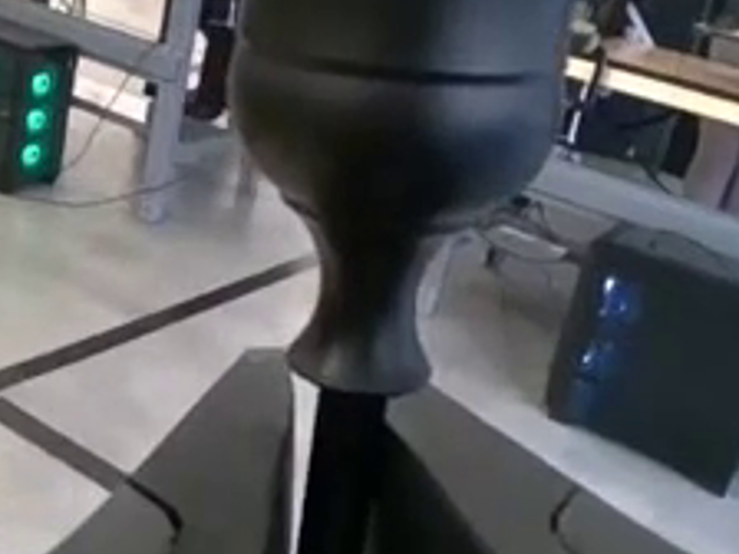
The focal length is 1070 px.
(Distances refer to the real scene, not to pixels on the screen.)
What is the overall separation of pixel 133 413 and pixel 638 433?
3.914ft

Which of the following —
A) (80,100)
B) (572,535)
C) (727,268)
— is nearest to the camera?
(572,535)

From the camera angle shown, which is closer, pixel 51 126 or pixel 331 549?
pixel 331 549

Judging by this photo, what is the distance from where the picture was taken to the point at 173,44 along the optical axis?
3.247m

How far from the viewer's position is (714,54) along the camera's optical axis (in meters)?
2.996

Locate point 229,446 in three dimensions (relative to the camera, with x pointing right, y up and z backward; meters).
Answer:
(-0.011, -0.013, -0.081)

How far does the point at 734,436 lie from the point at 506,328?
743mm

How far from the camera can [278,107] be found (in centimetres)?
8.4

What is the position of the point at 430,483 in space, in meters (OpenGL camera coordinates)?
(0.004, -0.015, -0.079)

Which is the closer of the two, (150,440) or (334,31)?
(334,31)

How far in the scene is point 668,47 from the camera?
312.8cm

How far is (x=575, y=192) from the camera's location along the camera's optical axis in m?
2.891

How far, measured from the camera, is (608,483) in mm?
2500

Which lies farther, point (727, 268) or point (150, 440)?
point (727, 268)

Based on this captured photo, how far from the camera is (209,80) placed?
3.621 meters

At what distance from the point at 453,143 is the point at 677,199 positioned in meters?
2.803

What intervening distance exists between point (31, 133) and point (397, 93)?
344.5cm

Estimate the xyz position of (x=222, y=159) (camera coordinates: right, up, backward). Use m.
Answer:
(-0.555, 0.438, -3.936)

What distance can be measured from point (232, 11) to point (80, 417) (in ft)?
5.691

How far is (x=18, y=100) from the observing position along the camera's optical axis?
326.7cm

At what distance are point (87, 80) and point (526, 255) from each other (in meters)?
1.637

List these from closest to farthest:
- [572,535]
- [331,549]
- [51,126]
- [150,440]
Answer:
[572,535]
[331,549]
[150,440]
[51,126]

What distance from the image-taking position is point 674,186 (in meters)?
2.998
